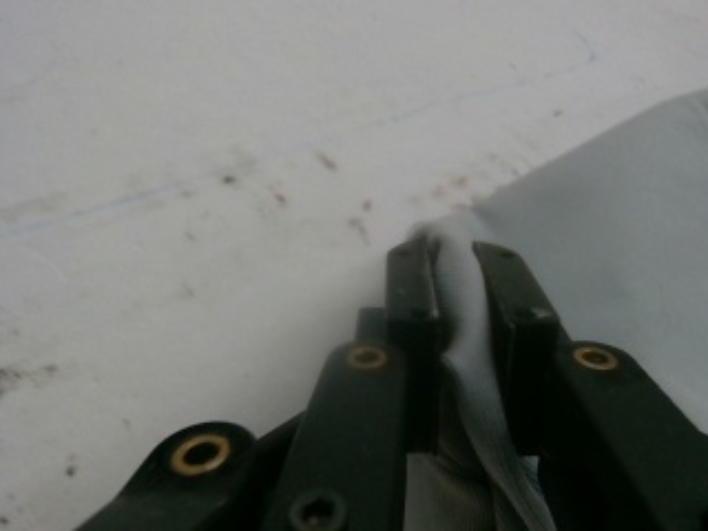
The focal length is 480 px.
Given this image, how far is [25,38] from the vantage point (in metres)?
0.181

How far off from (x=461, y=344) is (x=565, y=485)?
1.05 inches

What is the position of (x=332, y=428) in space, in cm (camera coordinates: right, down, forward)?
(-0.2, 2.0, 6.0)

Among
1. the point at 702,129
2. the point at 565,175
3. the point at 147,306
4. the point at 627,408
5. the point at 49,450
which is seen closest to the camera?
the point at 627,408

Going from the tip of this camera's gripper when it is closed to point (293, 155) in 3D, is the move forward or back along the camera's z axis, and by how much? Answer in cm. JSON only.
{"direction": "forward", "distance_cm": 4.8}

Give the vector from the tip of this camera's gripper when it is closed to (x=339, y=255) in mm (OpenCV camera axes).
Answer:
(-25, -11, 24)

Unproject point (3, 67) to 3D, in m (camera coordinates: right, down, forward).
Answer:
(-0.114, -0.065, 0.169)

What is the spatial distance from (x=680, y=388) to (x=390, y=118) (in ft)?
0.428

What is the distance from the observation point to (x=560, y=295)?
0.132m

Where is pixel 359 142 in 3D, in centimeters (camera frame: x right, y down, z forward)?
(0.2, -4.3, 17.0)

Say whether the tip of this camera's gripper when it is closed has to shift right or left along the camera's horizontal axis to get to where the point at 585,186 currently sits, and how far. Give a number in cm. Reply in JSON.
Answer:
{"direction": "right", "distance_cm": 6.2}

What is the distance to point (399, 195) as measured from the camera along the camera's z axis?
155 mm

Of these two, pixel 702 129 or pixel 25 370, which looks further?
pixel 702 129

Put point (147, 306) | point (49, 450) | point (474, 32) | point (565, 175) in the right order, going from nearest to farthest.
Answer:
point (49, 450)
point (147, 306)
point (565, 175)
point (474, 32)

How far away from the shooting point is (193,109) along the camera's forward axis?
16.9 centimetres

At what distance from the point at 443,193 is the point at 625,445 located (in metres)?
0.115

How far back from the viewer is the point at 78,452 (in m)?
0.096

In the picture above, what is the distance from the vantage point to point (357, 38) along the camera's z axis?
0.219 m

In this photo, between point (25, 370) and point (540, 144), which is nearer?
point (25, 370)

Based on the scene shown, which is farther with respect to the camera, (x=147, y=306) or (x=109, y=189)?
(x=109, y=189)

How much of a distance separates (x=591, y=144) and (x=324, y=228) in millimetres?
118

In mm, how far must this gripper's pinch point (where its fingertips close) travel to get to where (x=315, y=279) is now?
36

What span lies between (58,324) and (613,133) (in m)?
0.198

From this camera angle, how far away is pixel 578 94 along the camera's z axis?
219mm

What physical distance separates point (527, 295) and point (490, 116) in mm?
135

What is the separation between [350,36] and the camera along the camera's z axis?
0.720 feet

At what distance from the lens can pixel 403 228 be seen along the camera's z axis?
5.73 inches
